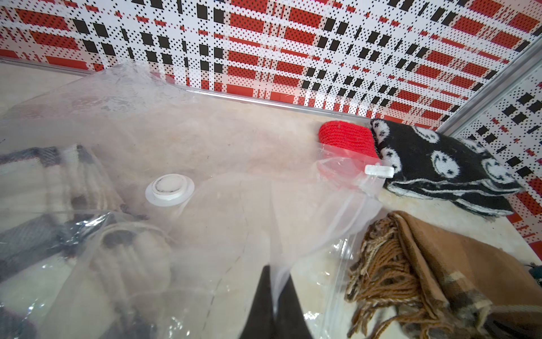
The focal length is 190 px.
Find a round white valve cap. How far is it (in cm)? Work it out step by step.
Pixel: (170, 189)
Edges: (165, 174), (173, 205)
Apparent span = √((173 − 165)² + (205 − 174)²) = 32 px
Real span ≈ 5.0 cm
Distance from the camera = focal length × real span / apparent span = 190 × 5.0 / 32 = 29.7 cm
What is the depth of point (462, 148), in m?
0.439
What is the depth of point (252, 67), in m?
0.461
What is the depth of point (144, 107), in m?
0.371
